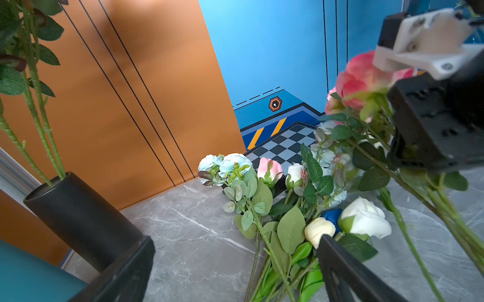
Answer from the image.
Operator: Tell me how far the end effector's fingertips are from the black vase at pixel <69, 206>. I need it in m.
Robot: ~0.351 metres
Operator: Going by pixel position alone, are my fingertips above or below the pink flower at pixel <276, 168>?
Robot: below
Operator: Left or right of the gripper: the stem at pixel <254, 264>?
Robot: right
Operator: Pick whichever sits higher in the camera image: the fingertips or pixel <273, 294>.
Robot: the fingertips
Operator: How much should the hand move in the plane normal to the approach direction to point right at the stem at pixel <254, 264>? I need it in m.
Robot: right 0.028 metres / down 0.187 metres
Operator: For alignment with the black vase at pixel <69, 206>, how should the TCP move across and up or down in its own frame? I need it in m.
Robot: left 0.288 metres / down 0.128 metres
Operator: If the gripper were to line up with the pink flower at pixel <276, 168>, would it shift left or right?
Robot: right
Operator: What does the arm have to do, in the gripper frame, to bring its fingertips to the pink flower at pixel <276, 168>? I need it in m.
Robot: right 0.083 metres / down 0.109 metres / forward 0.239 metres
